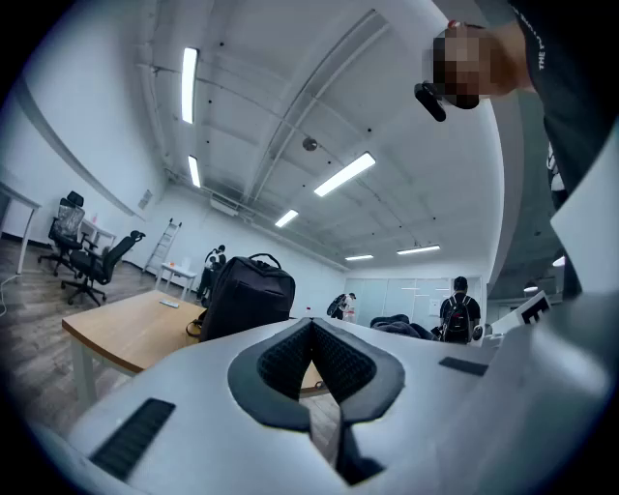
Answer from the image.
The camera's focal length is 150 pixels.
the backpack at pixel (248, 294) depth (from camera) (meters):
0.46
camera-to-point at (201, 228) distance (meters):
4.09
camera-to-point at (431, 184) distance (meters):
2.49
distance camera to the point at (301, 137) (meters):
2.38
